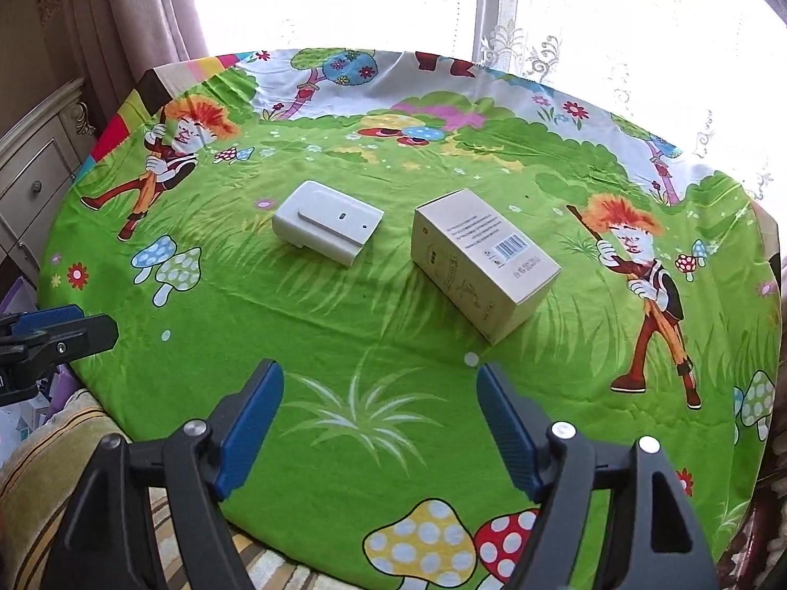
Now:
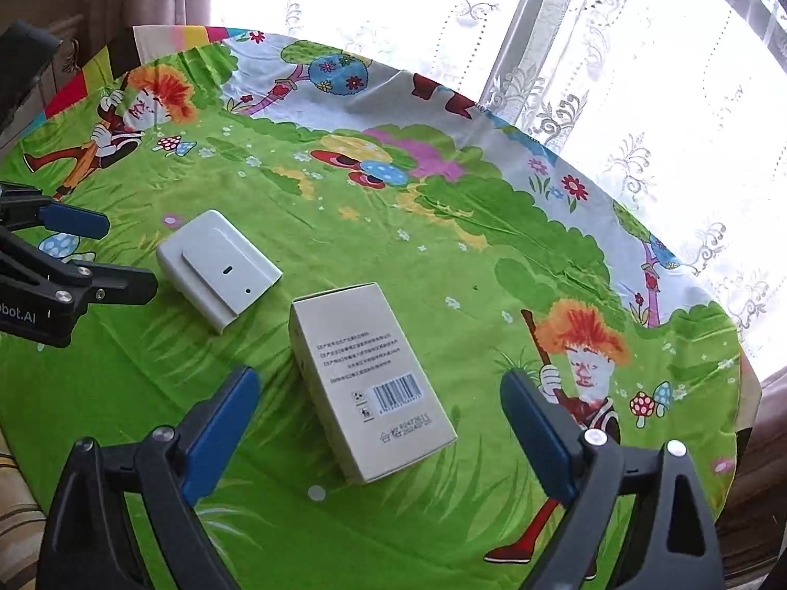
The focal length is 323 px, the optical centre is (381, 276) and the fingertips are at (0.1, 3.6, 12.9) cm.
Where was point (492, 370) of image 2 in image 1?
[561, 248]
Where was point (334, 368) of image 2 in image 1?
[464, 240]
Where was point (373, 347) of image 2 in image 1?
[483, 223]
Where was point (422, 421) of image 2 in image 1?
[535, 260]
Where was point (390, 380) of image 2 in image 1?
[504, 240]
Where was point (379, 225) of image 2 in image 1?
[439, 169]
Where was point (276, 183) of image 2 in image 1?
[342, 158]
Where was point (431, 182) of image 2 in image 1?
[463, 132]
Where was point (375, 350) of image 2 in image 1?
[485, 225]
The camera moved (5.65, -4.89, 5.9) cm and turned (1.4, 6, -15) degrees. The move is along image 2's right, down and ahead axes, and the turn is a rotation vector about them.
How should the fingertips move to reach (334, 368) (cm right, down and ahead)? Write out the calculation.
Match in image 1: (464, 240)
Lens distortion: small
Corrected for the turn = (464, 240) rotated by (-1.4, -6, 15) degrees = (434, 266)
Parallax in y = 266 − 368 = -102 px
Pixels from centre = 266 − 276 = -10 px
Depth = (focal length × move down − pixels from centre × move ahead) / parallax = (323 × (-4.89) − (-10) × 5.9) / (-102) = (-1579.47 − (-59)) / (-102) = -1520.47 / (-102) = 14.9 cm
Right of the camera ≈ -2.2 cm
Down from the camera ≈ 4.4 cm
From the fingertips = (right, down, depth) − fingertips = (-2.2, 4.4, 14.9) − (0.1, 3.6, 12.9) = (-2.3, 0.8, 2.0) cm
Between the fingers? no
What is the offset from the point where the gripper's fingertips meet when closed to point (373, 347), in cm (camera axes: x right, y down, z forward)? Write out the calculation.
Match in image 1: (483, 223)
Lens distortion: small
Corrected for the turn = (483, 223) rotated by (-1.4, -6, 15) degrees = (456, 255)
Parallax in y = 255 − 347 = -92 px
Pixels from centre = 255 − 276 = -21 px
Depth = (focal length × move down − pixels from centre × move ahead) / parallax = (323 × (-4.89) − (-21) × 5.9) / (-92) = (-1579.47 − (-123.9)) / (-92) = -1455.57 / (-92) = 15.8 cm
Right of the camera = (x − centre x) × depth / focal length = (373 − 381) × 15.8 / 323 = -0.4 cm
Down from the camera = (y − centre y) × depth / focal length = (347 − 276) × 15.8 / 323 = 3.5 cm
From the fingertips = (right, down, depth) − fingertips = (-0.4, 3.5, 15.8) − (0.1, 3.6, 12.9) = (-0.5, -0.1, 2.9) cm
Between the fingers? no
